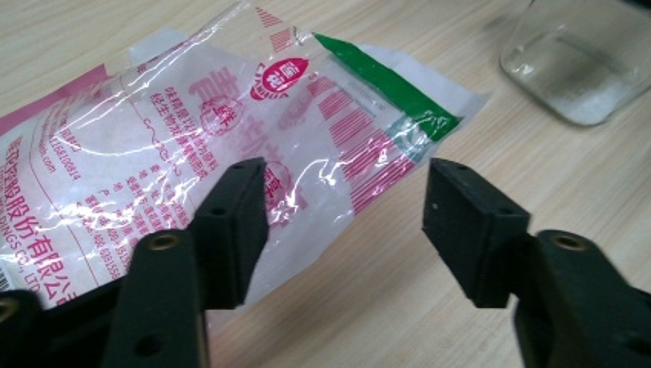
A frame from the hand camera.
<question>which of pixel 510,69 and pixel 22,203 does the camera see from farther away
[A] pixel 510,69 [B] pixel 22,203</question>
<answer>[A] pixel 510,69</answer>
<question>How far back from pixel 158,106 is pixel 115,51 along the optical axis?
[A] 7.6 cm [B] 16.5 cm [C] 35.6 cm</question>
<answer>[A] 7.6 cm</answer>
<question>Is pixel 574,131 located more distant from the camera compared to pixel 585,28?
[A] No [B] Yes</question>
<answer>[A] No</answer>
